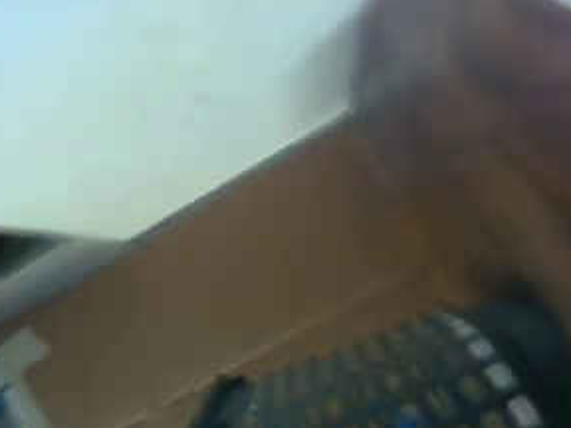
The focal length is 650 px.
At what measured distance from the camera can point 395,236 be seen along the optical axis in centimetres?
89.6

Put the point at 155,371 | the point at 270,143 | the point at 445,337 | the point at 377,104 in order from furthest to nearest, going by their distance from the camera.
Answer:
1. the point at 155,371
2. the point at 270,143
3. the point at 377,104
4. the point at 445,337

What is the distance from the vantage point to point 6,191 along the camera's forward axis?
437 millimetres

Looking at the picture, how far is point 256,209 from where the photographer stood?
912mm

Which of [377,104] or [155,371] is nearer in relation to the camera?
[377,104]

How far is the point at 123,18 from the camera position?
322 millimetres

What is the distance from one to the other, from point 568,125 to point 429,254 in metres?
0.570

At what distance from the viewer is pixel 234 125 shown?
2.150 feet

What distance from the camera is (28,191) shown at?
0.463 metres

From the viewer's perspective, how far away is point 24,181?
43.6 centimetres

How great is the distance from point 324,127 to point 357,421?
0.515m

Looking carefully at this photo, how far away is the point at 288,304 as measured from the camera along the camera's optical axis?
0.897 metres

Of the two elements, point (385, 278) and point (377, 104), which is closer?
point (377, 104)

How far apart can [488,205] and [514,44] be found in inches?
8.11

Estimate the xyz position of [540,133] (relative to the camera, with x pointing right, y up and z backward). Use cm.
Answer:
(12.3, 3.9, -33.8)

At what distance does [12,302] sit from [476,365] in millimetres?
666

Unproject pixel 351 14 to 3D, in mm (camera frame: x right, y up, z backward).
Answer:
(50, 156, -524)

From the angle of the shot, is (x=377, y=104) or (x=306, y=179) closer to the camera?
(x=377, y=104)

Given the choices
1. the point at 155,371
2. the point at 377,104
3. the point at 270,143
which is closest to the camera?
the point at 377,104

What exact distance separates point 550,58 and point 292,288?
644 millimetres

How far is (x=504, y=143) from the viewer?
15.55 inches

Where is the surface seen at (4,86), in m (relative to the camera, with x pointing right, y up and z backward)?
(-0.141, 0.065, -0.309)

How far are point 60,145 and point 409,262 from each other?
576 mm
